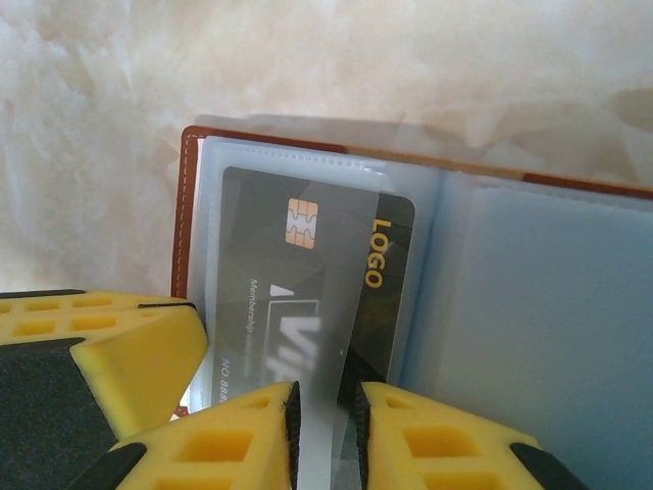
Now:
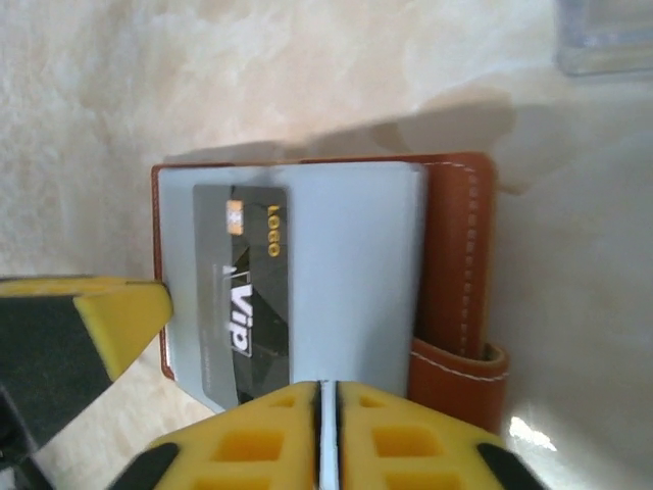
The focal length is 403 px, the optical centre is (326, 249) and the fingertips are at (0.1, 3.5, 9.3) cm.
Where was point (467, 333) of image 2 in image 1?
out of view
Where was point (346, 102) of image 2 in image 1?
[565, 49]
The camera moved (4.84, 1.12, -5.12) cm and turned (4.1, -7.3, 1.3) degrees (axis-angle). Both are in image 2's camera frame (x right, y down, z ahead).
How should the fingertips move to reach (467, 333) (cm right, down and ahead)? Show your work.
In image 1: out of view, so can't triangulate
Depth: about 9.0 cm
Right of the camera = (x - centre x) * depth / focal length = (467 - 326) * 9.0 / 403 = 3.1 cm
Down from the camera = (y - centre y) * depth / focal length = (333 - 249) * 9.0 / 403 = 1.9 cm
From the fingertips = (right, down, depth) - fingertips = (3.1, 1.9, 9.0) - (0.1, 3.5, 9.3) = (3.0, -1.6, -0.3) cm
Between the fingers? maybe
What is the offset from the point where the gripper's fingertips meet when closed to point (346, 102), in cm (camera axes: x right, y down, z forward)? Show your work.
In image 1: (565, 49)
Lens distortion: small
Without the rotation = (565, 49) rotated by (-4.1, 7.3, -1.3) degrees = (626, 62)
Disparity in x = 626 - 346 = 280 px
Pixels from centre = 626 - 326 = 300 px
Depth = (focal length * move right - pixels from centre * move ahead) / disparity = (403 * 4.84 - 300 * (-5.12)) / 280 = (1950.52 - (-1536)) / 280 = 3486.52 / 280 = 12.5 cm
Right of the camera = (x - centre x) * depth / focal length = (346 - 326) * 12.5 / 403 = 0.6 cm
Down from the camera = (y - centre y) * depth / focal length = (102 - 249) * 12.5 / 403 = -4.6 cm
From the fingertips = (right, down, depth) - fingertips = (0.6, -4.6, 12.5) - (0.1, 3.5, 9.3) = (0.5, -8.1, 3.2) cm
Between the fingers? no
